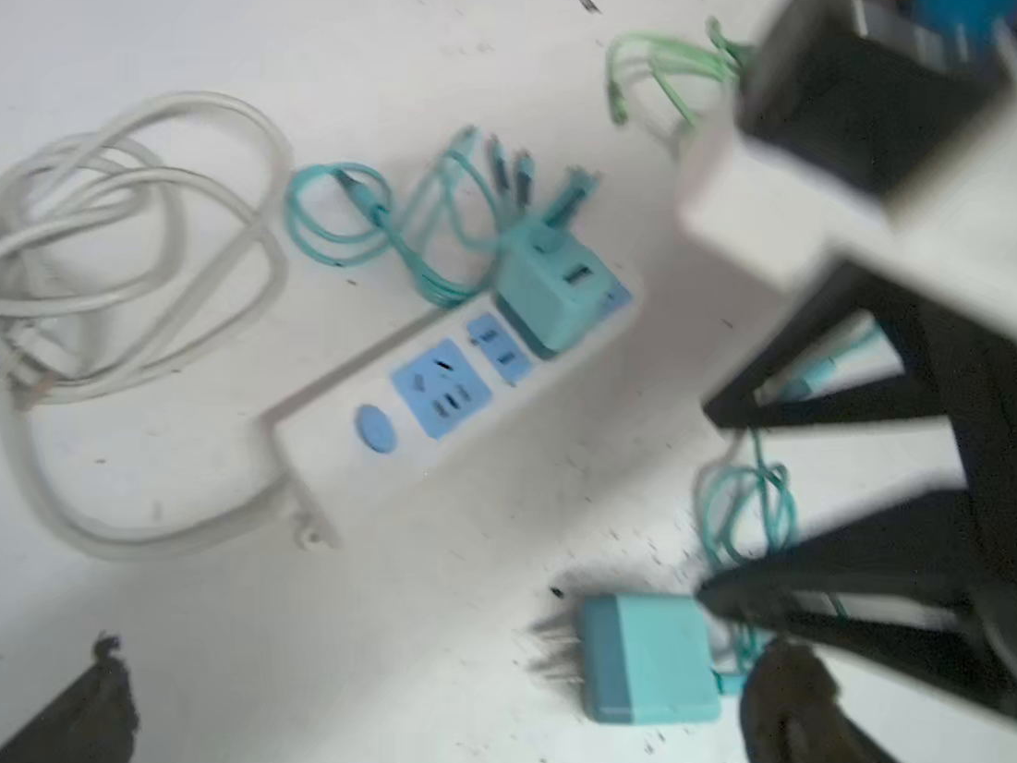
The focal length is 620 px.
<question>A scanner reads this picture one horizontal line at a time, beginning with the top line. Which of the teal adapter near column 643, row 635 or the white power strip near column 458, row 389 does it reach first?</question>
<answer>the white power strip</answer>
<question>Measuring how far the teal adapter is from the white power strip, with the tape's end hooked on the teal adapter, which way does the tape run across the photo: right or left?</question>
<answer>left</answer>
<question>Is pulling the teal adapter to the left in the photo a way to move it away from the white power strip?</question>
<answer>no</answer>
